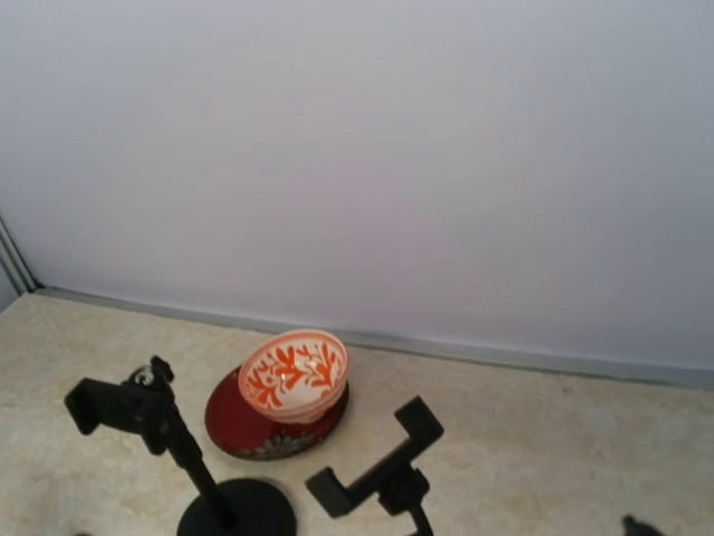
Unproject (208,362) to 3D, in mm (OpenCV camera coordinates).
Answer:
(-181, 119, 702)

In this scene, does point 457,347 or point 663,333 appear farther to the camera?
point 457,347

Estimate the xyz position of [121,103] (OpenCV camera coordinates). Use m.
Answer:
(-0.282, -0.201, 0.652)

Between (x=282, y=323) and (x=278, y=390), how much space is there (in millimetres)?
162

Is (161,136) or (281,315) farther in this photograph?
(281,315)

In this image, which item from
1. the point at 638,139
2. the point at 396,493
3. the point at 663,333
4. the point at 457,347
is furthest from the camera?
the point at 457,347

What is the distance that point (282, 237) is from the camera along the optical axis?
2.219 feet

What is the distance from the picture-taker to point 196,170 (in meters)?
0.668

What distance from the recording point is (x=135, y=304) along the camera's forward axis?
0.861 meters

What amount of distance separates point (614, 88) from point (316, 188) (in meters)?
0.319

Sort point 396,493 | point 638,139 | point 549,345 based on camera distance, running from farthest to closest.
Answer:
point 549,345
point 638,139
point 396,493

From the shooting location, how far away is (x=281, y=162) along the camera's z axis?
2.013 ft

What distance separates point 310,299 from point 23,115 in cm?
49.4

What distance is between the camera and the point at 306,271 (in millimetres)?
693

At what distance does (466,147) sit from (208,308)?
46.3 centimetres

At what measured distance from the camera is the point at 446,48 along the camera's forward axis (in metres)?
0.475

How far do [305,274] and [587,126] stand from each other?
37.3 centimetres

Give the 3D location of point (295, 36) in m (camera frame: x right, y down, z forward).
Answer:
(-0.054, -0.222, 0.522)

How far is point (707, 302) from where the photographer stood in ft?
1.666

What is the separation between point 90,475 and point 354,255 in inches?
15.18

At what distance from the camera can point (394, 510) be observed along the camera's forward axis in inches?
10.63

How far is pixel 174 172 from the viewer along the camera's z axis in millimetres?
685

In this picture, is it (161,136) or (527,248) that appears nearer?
(527,248)
